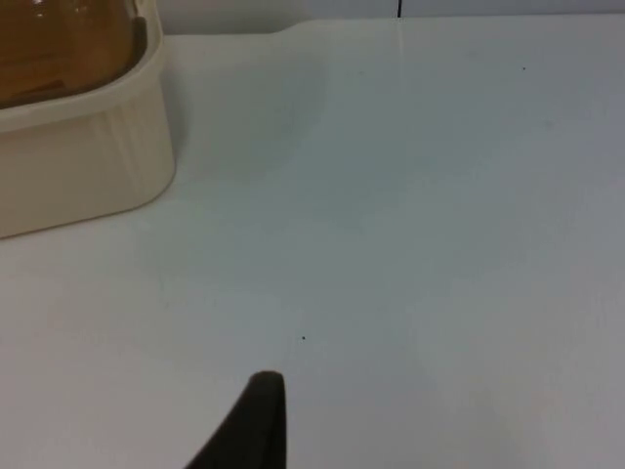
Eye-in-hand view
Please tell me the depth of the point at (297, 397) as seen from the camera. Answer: 393 millimeters
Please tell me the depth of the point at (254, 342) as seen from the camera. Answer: 423 millimeters
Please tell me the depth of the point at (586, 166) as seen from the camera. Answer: 545 millimeters
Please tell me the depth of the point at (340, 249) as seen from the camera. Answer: 482 millimeters
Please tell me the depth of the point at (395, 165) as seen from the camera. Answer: 551 millimeters
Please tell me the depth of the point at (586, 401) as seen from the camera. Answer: 388 millimeters
